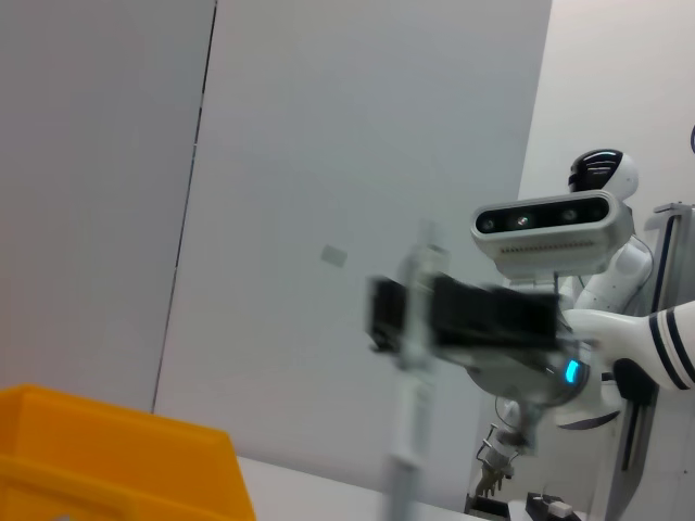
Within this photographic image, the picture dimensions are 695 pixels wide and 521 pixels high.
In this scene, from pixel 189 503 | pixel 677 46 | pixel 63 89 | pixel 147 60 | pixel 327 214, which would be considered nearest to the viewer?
pixel 189 503

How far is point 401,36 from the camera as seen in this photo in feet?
2.556

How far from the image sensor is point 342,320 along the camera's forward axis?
80.3 cm

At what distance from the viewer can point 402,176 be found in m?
0.785

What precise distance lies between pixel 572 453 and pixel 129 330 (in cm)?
199.3

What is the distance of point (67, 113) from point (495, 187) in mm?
458

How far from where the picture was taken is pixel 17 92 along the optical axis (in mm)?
527

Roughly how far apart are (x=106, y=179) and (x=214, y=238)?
7.45 inches

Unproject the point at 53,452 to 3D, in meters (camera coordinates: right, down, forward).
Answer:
(-0.229, 0.151, 0.534)

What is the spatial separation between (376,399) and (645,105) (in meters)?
2.011

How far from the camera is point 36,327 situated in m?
0.595

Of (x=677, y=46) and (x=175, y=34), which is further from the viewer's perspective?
(x=677, y=46)

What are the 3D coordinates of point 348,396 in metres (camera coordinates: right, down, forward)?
(0.010, 0.162, 0.805)

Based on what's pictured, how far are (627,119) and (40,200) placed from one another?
88.71 inches

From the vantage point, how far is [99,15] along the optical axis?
606 millimetres

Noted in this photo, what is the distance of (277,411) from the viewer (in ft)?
2.693

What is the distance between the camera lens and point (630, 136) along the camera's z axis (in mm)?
2373

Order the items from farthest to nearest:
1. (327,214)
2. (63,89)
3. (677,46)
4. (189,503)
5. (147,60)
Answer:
1. (677,46)
2. (327,214)
3. (147,60)
4. (63,89)
5. (189,503)

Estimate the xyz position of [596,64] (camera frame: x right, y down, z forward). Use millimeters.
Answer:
(915, -712, 2383)

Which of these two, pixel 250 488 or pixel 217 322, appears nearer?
pixel 250 488

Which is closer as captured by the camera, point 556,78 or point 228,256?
point 228,256

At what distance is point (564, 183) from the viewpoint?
2.414 metres

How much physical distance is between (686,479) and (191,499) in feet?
6.035
